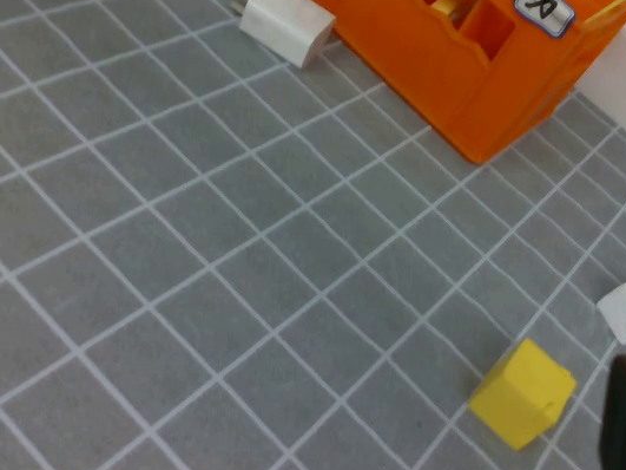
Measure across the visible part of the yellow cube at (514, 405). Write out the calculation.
True span ≈ 4.7 cm
Edge pixels: (493, 429), (554, 362)
Span in pixels = sqrt((554 - 493)^2 + (429 - 362)^2) = 91 px
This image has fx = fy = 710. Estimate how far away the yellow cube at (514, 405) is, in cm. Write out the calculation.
Distance = focal length * true span / span in pixels = 710 * 4.7 / 91 = 36.7 cm
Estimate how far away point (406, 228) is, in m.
0.44
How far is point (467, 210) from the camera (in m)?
0.47
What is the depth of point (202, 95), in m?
0.43
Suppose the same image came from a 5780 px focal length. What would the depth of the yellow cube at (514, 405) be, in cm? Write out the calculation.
Distance = focal length * true span / span in pixels = 5780 * 4.7 / 91 = 298.5 cm
